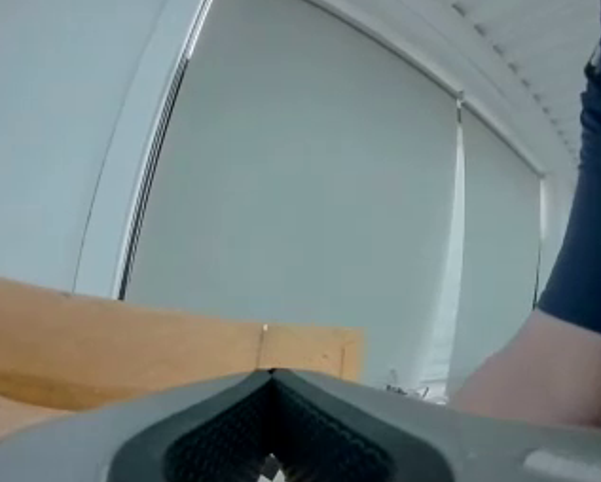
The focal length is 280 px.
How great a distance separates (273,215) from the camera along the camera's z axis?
109.7cm

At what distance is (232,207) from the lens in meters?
1.019

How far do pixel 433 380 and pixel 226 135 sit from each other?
5.625 feet

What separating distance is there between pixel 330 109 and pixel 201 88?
590mm

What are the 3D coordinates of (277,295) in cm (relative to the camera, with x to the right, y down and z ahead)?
(-8.7, 21.0, 109.3)

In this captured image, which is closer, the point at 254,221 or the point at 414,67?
the point at 254,221

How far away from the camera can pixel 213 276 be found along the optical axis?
3.203 feet

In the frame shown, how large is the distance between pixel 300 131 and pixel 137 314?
933mm

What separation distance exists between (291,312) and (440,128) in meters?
1.476

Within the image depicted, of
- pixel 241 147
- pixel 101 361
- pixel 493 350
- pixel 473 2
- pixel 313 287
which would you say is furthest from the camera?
pixel 493 350

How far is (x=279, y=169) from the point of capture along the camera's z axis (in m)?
1.117

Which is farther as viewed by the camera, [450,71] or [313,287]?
[450,71]

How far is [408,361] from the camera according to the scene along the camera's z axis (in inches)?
56.57

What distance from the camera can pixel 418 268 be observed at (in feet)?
4.864

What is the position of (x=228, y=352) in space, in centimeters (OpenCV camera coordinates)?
(-20.2, 31.8, 76.9)

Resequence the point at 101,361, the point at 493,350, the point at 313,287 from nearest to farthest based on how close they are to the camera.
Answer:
the point at 101,361 → the point at 313,287 → the point at 493,350

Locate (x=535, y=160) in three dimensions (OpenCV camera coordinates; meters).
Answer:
(2.333, -0.777, 2.357)

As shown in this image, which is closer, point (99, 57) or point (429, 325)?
point (99, 57)

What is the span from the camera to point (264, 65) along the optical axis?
110.3cm

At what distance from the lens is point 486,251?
184.9 cm

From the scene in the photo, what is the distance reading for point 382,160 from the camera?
1.389 m

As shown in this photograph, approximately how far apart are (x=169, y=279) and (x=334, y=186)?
776mm

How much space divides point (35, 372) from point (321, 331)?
2.780 ft
